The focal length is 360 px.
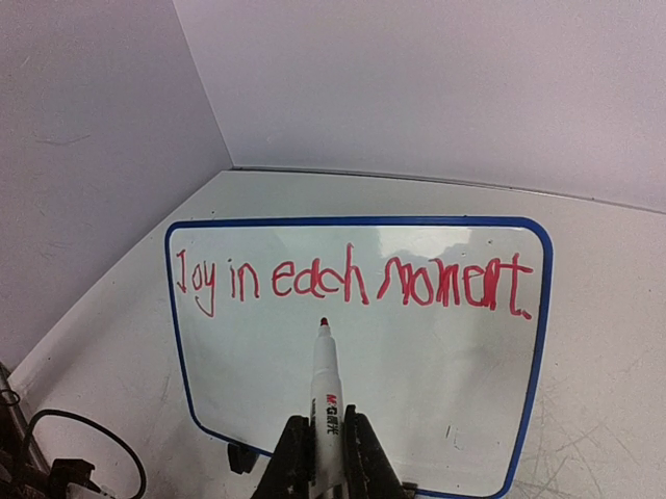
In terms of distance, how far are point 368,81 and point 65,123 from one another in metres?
0.581

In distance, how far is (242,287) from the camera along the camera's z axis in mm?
268

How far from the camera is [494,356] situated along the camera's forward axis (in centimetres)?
19.8

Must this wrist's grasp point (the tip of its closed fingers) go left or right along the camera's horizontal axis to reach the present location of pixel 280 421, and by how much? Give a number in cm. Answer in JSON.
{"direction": "left", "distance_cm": 4.0}

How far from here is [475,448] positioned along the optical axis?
0.676 feet

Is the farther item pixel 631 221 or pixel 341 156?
pixel 341 156

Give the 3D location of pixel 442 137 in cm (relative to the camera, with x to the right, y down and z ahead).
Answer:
(20.6, -20.1, 59.0)

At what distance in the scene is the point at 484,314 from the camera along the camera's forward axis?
0.657 ft

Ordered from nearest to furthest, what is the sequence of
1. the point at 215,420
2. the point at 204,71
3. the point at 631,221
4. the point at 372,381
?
the point at 372,381
the point at 215,420
the point at 631,221
the point at 204,71

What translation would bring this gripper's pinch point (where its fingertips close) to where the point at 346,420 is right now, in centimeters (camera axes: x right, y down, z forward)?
(0.3, -0.6, -0.5)

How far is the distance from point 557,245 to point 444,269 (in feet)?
1.067

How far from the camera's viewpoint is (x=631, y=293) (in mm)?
328

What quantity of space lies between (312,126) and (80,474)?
0.707 meters

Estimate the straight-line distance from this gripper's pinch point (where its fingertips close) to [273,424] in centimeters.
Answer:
21.3

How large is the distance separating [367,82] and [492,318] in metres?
0.524

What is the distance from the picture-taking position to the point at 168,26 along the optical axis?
668 millimetres

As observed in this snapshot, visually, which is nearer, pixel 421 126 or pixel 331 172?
pixel 421 126

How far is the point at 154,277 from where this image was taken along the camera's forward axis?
59.0 centimetres

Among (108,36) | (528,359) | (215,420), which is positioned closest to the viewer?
(528,359)

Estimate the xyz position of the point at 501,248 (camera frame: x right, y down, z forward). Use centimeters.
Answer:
(10.3, -0.2, 19.4)

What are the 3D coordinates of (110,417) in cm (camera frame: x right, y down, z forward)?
(-27.8, 21.4, 37.4)

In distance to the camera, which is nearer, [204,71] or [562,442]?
[562,442]

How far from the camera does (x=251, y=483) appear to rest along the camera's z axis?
0.287m

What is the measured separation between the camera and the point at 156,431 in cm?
34.9

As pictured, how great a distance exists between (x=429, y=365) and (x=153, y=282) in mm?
520

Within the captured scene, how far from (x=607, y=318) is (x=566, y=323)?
5.4 centimetres

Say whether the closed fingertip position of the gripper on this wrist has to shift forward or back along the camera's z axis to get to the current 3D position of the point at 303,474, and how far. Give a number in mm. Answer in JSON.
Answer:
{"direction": "back", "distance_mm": 24}
